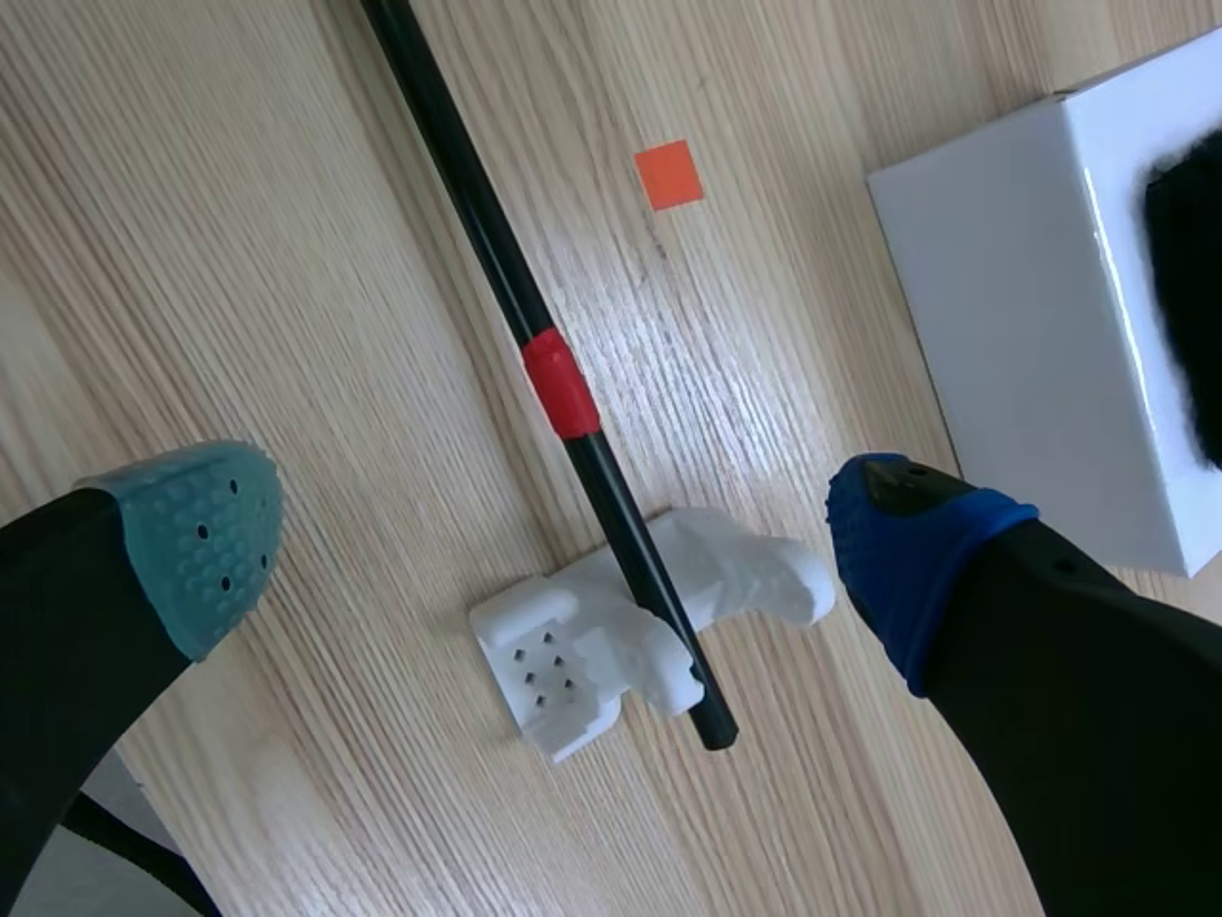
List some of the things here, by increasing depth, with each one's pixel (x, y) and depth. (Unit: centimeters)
black rod: [422, 63], 18.8 cm
white plastic holder: [562, 650], 21.2 cm
white box: [1016, 243], 22.9 cm
orange square: [669, 172], 23.8 cm

